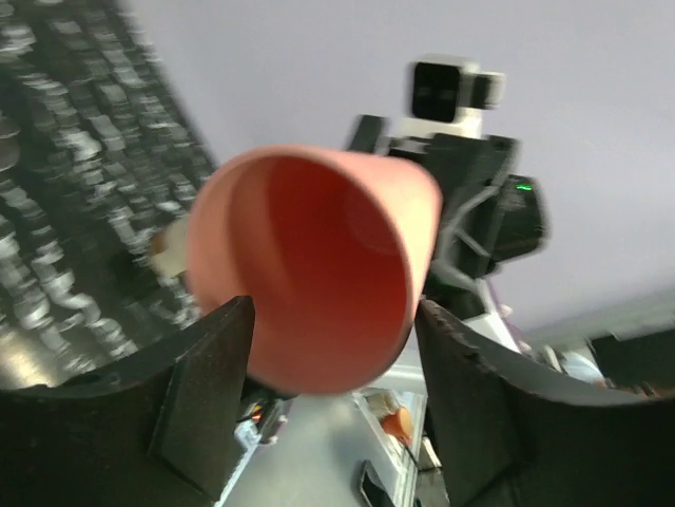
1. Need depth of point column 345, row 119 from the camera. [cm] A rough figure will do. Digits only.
74
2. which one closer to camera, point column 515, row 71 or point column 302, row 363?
point column 302, row 363
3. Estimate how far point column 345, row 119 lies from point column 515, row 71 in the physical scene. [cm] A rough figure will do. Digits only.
29
